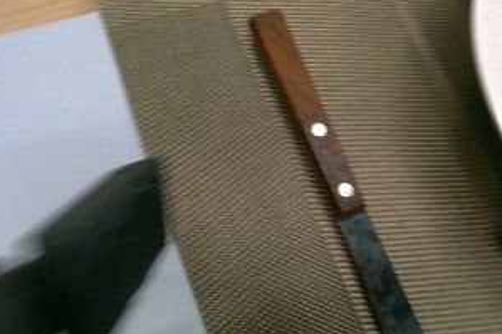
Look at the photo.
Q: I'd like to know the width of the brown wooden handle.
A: 0.012 m
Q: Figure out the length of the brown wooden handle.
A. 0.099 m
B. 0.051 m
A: A
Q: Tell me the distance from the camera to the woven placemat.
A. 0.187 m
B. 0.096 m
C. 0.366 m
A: A
